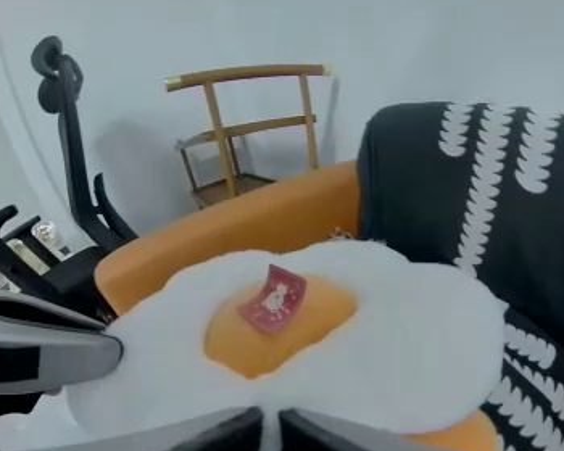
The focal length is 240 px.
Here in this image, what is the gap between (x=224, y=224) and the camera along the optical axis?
424mm

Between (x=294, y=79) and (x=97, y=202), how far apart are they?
74.5 cm

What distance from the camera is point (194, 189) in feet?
3.767

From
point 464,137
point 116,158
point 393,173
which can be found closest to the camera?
point 464,137

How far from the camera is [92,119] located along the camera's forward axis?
93.2 centimetres

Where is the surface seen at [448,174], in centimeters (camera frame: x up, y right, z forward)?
(9.3, 26.4, 36.1)

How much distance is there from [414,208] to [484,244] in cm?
13.8

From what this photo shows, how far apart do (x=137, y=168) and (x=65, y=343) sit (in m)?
1.172

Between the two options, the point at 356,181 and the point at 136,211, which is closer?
the point at 356,181

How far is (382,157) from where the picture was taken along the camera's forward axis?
478 millimetres

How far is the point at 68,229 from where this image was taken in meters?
0.951

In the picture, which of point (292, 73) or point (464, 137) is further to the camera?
point (292, 73)

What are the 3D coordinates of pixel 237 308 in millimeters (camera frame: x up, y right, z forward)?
(-61, -33, 172)

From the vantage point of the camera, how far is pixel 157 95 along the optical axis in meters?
1.028

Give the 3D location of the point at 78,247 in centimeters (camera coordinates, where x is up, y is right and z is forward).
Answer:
(-5.1, -98.5, 97.9)

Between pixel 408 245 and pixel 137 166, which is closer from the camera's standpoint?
pixel 408 245

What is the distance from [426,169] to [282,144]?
0.624 meters

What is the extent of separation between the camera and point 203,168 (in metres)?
1.187

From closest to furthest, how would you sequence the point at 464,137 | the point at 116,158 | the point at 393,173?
the point at 464,137 < the point at 393,173 < the point at 116,158

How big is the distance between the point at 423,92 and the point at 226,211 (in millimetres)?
434

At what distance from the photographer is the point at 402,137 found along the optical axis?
17.18 inches

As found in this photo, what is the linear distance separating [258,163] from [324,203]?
714 millimetres

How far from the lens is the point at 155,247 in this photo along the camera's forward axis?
0.385 m
